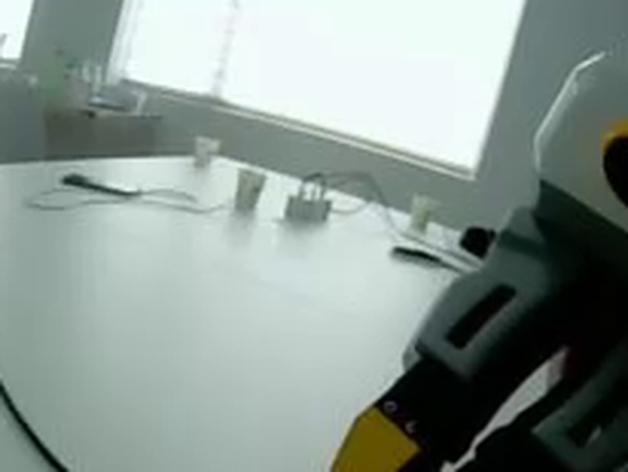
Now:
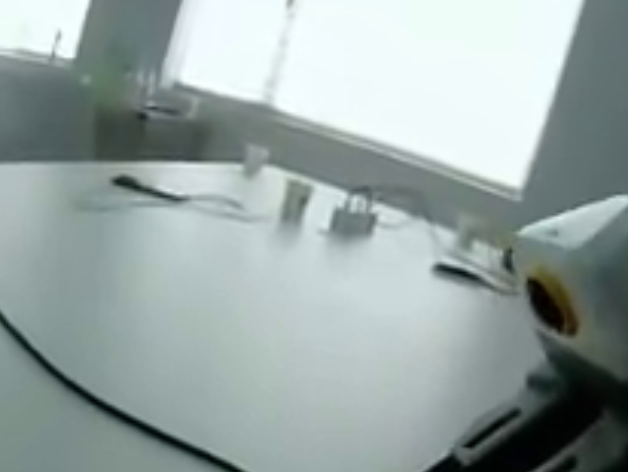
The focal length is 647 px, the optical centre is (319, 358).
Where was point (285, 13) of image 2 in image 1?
[230, 3]
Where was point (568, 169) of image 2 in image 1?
[520, 146]
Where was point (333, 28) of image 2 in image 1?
[279, 16]
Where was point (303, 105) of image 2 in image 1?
[251, 95]
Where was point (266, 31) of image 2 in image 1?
[212, 23]
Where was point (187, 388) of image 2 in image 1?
[147, 387]
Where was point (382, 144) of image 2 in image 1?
[333, 130]
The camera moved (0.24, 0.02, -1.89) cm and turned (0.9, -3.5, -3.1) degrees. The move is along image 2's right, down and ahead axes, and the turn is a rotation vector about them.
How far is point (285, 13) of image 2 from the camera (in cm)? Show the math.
Same point in image 1: (230, 3)
Lens distortion: too large to triangulate
Depth by eye: about 267.2 cm
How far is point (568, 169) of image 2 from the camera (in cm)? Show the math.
Same point in image 1: (520, 146)
Lens distortion: too large to triangulate
Depth by eye: about 226.5 cm
